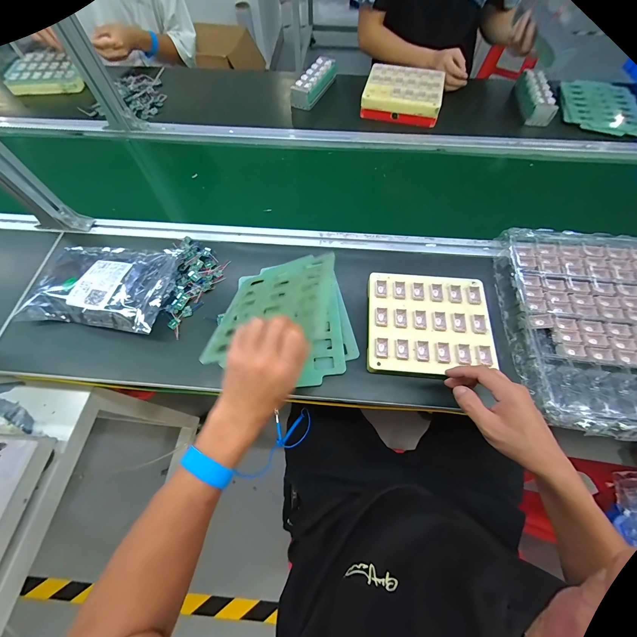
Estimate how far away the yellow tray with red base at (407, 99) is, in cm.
75.6
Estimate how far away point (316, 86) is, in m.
0.776
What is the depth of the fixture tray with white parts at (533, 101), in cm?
74.6
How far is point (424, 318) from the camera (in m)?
0.457
